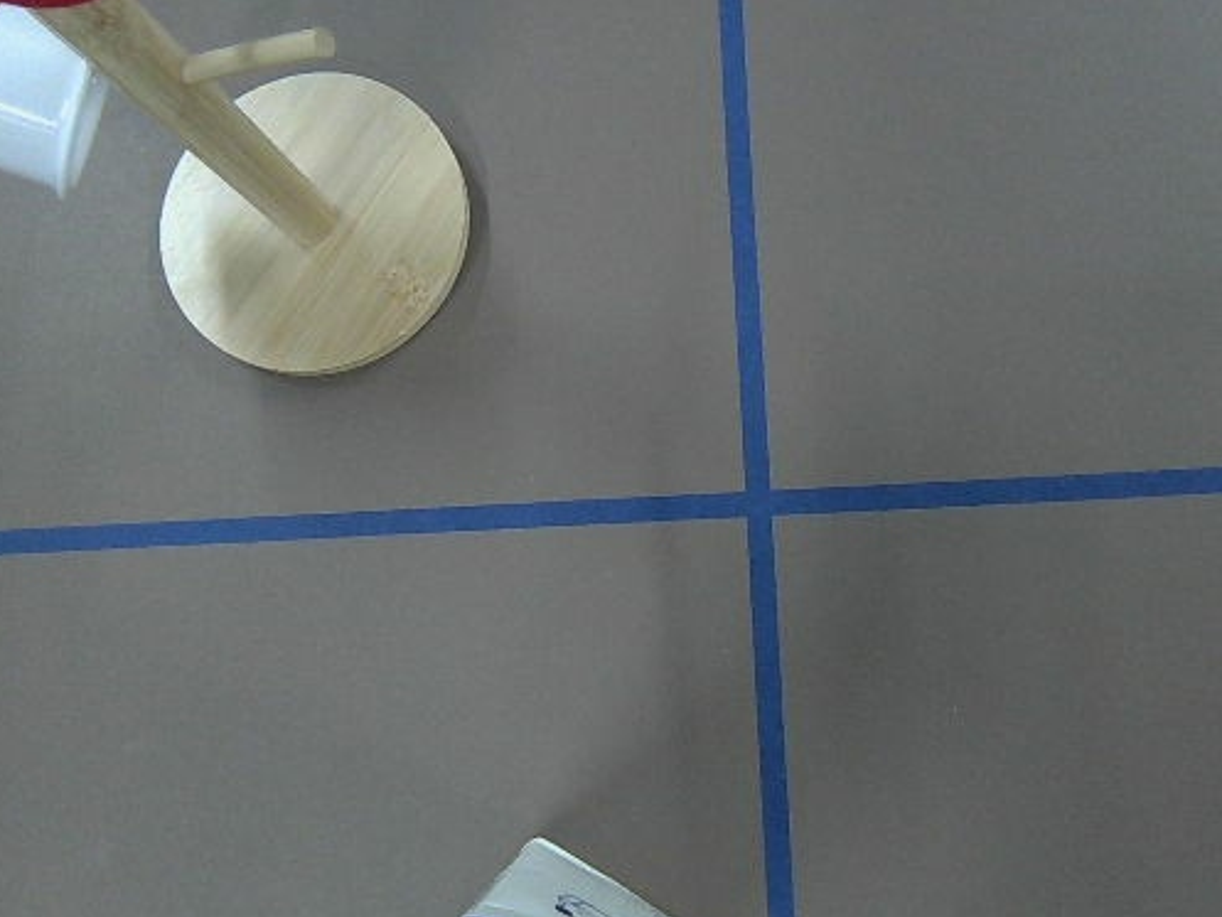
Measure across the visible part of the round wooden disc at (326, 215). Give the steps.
Real size ~ 12.6 cm
Opposite edges: (206, 336), (427, 116)
Size in the image = sqrt((427 - 206)**2 + (336 - 116)**2) = 312 px
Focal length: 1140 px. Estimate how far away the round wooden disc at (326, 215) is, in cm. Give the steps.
Distance = focal length * real size / size in the image = 1140 * 12.6 / 312 = 46.0 cm
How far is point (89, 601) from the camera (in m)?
0.458
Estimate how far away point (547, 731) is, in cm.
43.9
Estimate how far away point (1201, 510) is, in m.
0.435
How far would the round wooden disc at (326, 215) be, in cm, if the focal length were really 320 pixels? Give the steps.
Distance = focal length * real size / size in the image = 320 * 12.6 / 312 = 12.9 cm
